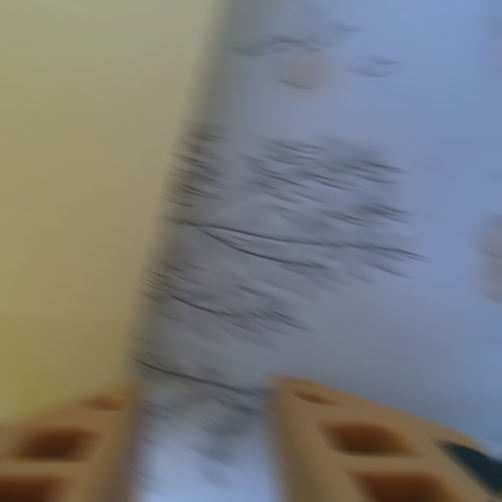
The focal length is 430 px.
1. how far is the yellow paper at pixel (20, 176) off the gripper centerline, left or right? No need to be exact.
left: 5 cm
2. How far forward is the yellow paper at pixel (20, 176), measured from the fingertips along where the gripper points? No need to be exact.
roughly 4 cm
